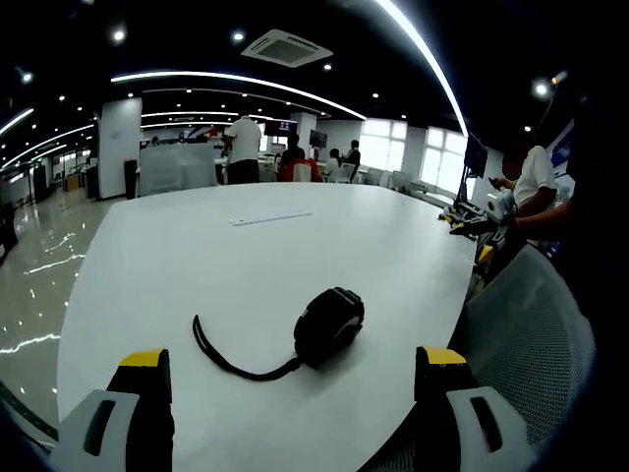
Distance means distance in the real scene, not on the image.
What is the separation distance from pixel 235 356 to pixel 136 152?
19.690 feet

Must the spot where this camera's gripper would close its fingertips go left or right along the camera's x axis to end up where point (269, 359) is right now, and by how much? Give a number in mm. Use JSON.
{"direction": "left", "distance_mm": 44}

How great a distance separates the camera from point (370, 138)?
5.932 metres

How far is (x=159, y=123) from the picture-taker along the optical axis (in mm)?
4759

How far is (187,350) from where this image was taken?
0.696 feet

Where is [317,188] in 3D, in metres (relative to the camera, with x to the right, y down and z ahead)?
(0.090, -0.365, 1.227)

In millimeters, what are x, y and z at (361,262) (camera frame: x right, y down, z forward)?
(135, 32, 473)

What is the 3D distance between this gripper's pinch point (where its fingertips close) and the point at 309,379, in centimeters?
13.1

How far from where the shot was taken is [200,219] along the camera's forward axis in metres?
0.592

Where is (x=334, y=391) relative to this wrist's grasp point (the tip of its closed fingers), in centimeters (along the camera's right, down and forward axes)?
(3.2, 10.4, 7.9)

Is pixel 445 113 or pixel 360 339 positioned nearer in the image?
pixel 360 339

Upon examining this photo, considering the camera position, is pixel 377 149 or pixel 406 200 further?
pixel 377 149

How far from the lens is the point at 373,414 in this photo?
0.543ft

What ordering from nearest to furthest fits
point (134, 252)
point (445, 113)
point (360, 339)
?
point (360, 339)
point (134, 252)
point (445, 113)

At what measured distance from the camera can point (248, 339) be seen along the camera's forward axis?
0.816 ft

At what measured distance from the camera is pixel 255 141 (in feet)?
8.075

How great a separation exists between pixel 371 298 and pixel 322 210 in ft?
1.661

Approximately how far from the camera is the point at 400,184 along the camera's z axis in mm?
3866

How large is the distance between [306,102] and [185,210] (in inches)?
252.97

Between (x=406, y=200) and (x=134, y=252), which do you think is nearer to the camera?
(x=134, y=252)

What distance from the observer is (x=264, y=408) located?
6.60 inches

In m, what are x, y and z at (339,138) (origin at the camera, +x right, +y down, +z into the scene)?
(1.290, -3.905, 6.573)

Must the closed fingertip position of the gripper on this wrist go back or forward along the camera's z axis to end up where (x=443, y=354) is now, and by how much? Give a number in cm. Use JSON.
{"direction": "back", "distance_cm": 3.4}

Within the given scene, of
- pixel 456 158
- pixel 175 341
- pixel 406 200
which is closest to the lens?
pixel 175 341

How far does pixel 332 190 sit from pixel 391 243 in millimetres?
724

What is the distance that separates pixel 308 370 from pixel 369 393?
0.080 m

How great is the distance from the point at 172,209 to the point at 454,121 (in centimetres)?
634.1
